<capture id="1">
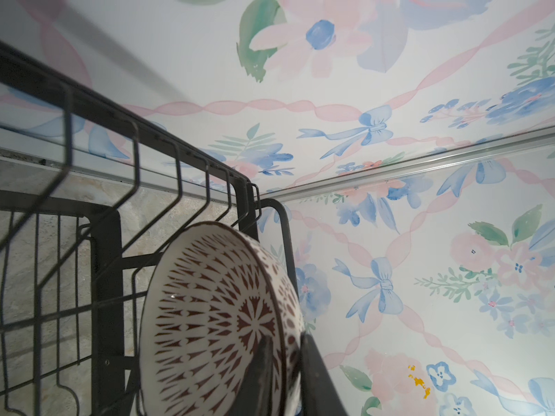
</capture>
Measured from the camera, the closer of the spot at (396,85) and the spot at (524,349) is the spot at (396,85).
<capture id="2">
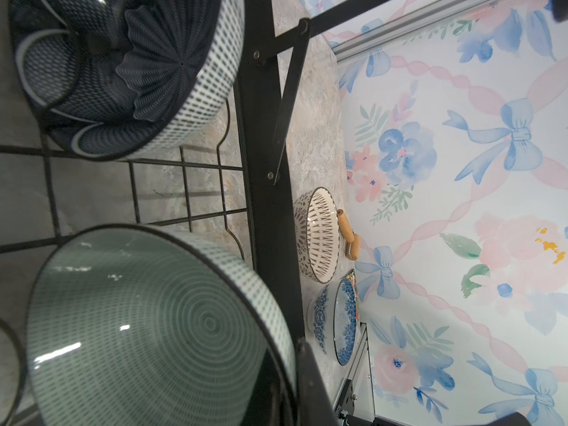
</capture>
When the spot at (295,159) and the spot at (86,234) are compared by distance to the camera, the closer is the spot at (86,234).
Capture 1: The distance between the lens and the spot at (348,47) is 236 mm.
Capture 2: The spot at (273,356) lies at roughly 67 mm from the camera.
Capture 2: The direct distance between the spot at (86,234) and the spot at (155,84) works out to 85 mm.
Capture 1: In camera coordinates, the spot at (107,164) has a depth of 348 mm.
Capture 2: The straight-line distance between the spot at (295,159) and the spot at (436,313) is 557 mm.
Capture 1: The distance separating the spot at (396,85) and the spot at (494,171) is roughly 466 mm.
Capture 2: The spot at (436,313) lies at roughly 613 mm from the camera.
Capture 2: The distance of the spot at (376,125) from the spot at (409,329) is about 532 mm.
